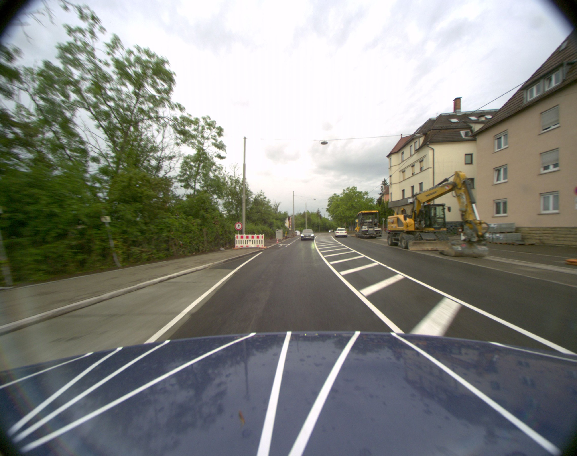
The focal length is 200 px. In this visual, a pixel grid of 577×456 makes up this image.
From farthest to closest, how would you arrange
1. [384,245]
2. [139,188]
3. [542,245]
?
[384,245] > [542,245] > [139,188]

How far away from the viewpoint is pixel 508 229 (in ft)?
50.7

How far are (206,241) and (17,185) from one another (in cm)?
744

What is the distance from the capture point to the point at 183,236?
10650 millimetres

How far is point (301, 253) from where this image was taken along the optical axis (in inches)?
558

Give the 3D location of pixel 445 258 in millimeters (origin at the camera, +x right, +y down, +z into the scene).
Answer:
(8266, 1477, 10769)

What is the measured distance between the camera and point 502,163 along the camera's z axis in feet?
55.2

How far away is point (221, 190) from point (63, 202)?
38.0 feet

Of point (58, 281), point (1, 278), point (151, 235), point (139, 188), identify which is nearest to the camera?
point (1, 278)

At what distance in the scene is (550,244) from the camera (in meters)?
13.4

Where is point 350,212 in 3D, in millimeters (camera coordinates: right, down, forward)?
(16605, -4749, 55586)

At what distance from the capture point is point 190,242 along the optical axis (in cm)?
1098

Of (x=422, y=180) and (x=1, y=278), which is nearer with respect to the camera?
(x=1, y=278)

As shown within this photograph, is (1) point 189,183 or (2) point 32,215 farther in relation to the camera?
(1) point 189,183

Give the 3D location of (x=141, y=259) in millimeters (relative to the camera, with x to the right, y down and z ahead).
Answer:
(-6077, 1214, 8290)

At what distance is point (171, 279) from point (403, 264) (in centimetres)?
959

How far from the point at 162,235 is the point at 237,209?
15731 mm

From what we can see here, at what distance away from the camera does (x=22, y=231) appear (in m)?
6.75

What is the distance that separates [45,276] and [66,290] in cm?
266

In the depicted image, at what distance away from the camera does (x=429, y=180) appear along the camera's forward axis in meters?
26.9

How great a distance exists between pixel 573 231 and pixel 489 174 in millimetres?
7623

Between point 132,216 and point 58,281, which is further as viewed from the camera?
point 132,216

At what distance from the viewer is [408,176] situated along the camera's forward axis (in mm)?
32991
